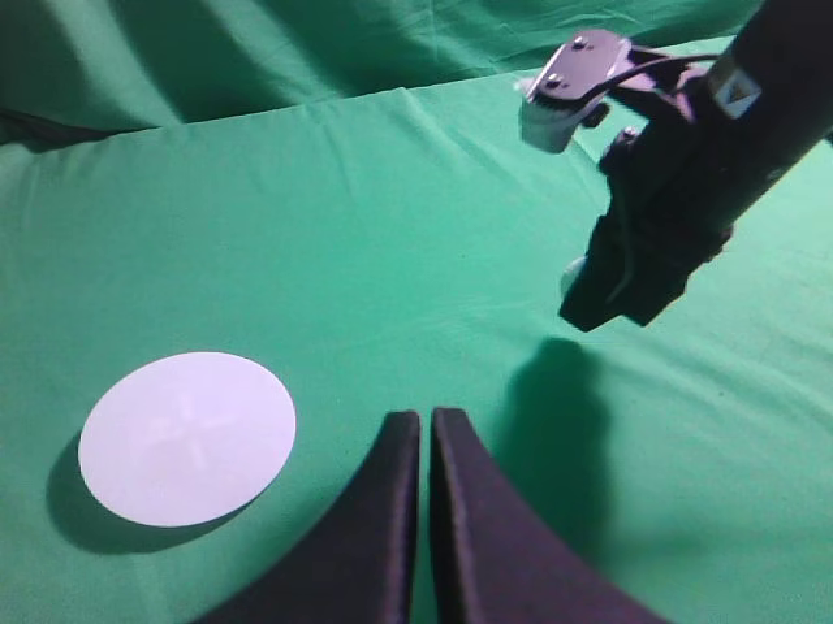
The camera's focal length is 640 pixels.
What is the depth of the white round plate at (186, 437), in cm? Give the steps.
Real span ≈ 11.8 cm
Opposite edges: (80, 440), (293, 440)
Span in pixels = 293 − 80 = 213 px
Depth = focal length × real span ÷ span in pixels = 640 × 11.8 ÷ 213 = 35.5 cm
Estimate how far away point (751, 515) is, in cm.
33.0
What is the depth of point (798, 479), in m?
0.34
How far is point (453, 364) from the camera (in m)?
0.41
